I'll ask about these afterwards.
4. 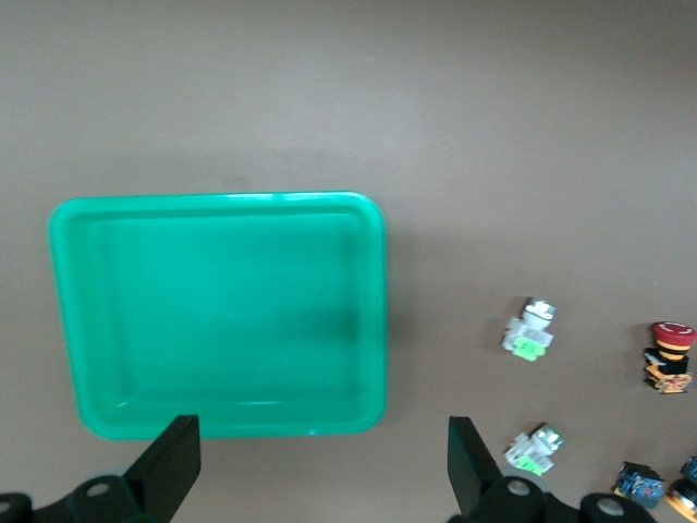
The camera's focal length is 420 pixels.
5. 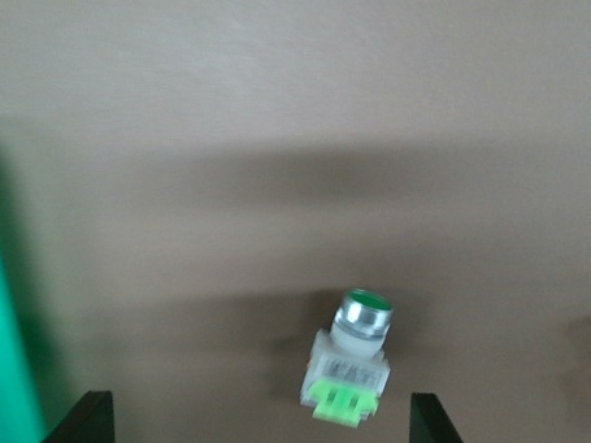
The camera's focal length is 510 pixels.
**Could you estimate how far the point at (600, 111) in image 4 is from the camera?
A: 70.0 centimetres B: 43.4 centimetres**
B

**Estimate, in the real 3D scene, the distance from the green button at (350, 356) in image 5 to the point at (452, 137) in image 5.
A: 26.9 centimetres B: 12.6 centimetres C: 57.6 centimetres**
B

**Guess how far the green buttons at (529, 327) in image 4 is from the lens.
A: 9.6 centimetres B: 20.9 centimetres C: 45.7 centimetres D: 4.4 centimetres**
C

